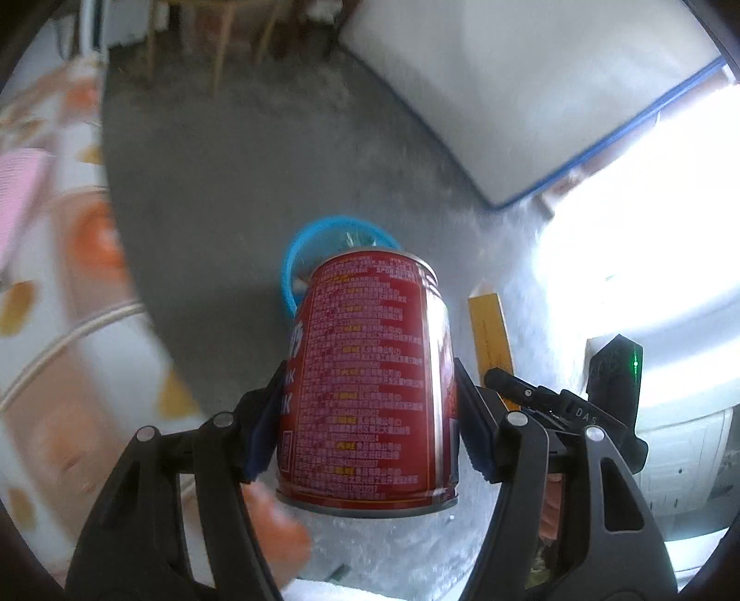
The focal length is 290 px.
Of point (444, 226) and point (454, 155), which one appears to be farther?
point (454, 155)

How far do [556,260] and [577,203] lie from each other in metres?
0.820

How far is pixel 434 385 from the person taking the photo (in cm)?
8.7

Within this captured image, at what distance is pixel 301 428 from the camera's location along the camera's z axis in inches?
3.10

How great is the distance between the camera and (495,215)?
1.186 m

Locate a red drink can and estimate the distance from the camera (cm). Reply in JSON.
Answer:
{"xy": [370, 383], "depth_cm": 8.1}

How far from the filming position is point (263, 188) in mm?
703

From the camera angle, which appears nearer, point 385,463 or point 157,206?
point 385,463

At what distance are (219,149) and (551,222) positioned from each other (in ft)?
6.065

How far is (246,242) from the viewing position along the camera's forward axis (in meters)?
0.638

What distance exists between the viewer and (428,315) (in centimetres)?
10.1

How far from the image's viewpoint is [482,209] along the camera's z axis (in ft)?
3.764

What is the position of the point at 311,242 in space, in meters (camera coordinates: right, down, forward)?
(-0.109, -0.093, 0.502)

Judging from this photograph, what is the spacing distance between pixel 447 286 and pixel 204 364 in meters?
0.722

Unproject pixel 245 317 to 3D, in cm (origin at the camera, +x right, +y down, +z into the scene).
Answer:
(-28.0, 5.2, 58.7)

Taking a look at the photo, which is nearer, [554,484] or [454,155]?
[554,484]

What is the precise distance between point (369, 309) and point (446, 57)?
135.3cm

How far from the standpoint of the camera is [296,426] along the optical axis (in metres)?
0.080
